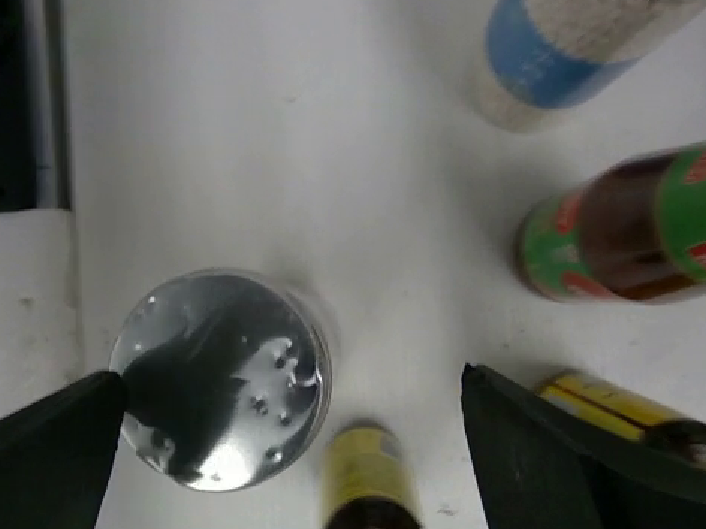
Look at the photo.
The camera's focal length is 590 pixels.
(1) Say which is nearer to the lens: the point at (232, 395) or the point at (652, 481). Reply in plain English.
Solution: In this photo, of the point at (232, 395) and the point at (652, 481), the one closer to the camera is the point at (652, 481).
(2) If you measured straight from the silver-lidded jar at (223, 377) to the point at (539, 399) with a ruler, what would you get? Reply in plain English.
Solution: In the real scene, the silver-lidded jar at (223, 377) and the point at (539, 399) are separated by 7.2 cm, point to point.
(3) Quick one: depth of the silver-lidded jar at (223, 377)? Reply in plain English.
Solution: The scene depth at the silver-lidded jar at (223, 377) is 14.1 cm.
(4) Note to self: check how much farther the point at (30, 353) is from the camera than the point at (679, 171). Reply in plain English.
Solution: From the camera, the point at (30, 353) is more distant than the point at (679, 171) by 11.6 cm.
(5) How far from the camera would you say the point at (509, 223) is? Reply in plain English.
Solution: From the viewpoint of this photo, the point at (509, 223) is 29.9 cm away.
